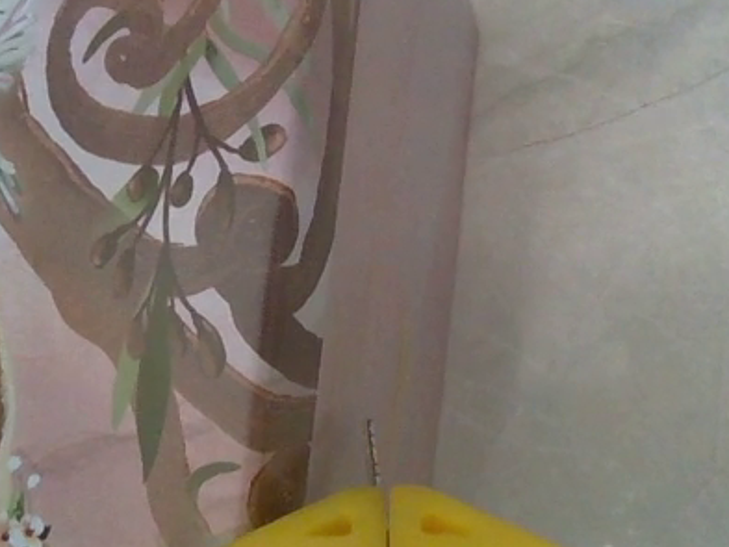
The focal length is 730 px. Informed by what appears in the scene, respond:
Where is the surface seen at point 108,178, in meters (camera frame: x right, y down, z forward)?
(-0.033, -0.012, 0.094)

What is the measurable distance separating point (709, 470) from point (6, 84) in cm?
14.1

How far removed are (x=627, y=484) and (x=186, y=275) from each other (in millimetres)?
105

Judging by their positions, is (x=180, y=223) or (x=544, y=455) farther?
(x=544, y=455)

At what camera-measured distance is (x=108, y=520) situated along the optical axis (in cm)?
9.2

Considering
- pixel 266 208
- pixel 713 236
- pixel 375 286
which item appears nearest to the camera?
pixel 266 208

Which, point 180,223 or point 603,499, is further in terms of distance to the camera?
point 603,499

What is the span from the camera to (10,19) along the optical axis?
0.332ft

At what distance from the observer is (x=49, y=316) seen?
0.096 meters

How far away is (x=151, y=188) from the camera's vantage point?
0.300 ft

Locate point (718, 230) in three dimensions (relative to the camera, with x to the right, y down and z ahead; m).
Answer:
(0.071, -0.009, 0.145)

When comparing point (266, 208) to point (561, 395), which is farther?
point (561, 395)

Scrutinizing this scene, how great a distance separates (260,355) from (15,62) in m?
0.055

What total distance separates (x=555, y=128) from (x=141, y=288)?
0.336ft

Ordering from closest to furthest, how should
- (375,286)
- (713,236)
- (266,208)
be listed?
(266,208) < (375,286) < (713,236)

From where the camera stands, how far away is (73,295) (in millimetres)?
95

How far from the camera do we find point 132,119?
0.093 m

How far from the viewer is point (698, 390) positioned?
14.5cm

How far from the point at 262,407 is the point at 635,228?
9.7 centimetres

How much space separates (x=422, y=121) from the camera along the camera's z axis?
128 mm

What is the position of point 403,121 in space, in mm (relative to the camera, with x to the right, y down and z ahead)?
(6, -25, 118)

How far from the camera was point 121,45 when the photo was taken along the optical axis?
0.094m
